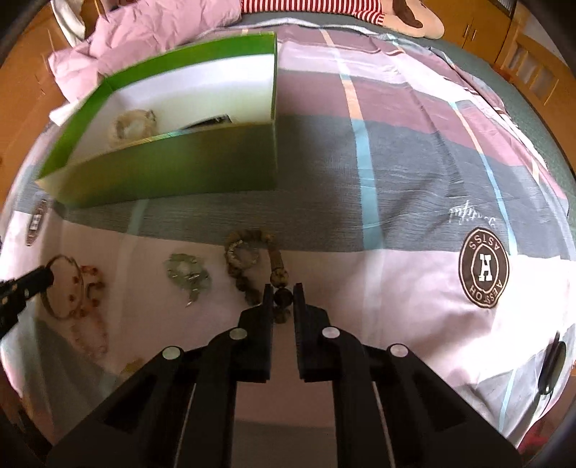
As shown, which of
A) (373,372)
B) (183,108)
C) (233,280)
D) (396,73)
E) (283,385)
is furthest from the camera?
(396,73)

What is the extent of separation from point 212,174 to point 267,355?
136 mm

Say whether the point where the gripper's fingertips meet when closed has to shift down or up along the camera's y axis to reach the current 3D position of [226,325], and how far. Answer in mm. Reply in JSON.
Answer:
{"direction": "down", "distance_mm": 28}

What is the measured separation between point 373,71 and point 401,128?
0.523 feet

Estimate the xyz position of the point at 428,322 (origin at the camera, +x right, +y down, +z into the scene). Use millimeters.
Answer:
(113, 69, 137)

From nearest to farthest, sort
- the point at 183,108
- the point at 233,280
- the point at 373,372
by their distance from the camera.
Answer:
1. the point at 373,372
2. the point at 233,280
3. the point at 183,108

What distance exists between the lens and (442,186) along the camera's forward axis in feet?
0.601

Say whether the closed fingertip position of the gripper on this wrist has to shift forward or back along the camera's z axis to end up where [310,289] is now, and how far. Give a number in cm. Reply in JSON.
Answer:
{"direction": "forward", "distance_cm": 2.3}

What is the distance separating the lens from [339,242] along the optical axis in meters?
0.165

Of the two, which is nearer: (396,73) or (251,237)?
(251,237)

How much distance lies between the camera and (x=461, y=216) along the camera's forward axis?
170 millimetres

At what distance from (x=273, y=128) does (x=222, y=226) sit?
0.287 feet

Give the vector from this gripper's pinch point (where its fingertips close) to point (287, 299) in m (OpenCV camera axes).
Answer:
(0.001, 0.005, 0.008)

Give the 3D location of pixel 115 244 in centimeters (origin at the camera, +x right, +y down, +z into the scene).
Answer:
(-16.3, 1.0, 16.7)

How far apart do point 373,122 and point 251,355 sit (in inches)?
10.01

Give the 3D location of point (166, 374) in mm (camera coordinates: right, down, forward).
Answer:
(-37, 43, 51)

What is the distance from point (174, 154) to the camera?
5.26 inches

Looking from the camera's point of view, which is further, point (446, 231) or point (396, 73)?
point (396, 73)

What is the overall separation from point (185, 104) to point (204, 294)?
247mm

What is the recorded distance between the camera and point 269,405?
0.120 meters

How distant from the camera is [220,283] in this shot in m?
0.155

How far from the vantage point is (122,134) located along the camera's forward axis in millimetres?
193

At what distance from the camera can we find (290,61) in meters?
0.285

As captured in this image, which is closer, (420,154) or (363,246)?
(363,246)

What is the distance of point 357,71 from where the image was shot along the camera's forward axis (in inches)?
10.77

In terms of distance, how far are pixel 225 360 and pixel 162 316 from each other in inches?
4.58

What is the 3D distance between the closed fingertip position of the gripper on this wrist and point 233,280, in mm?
47
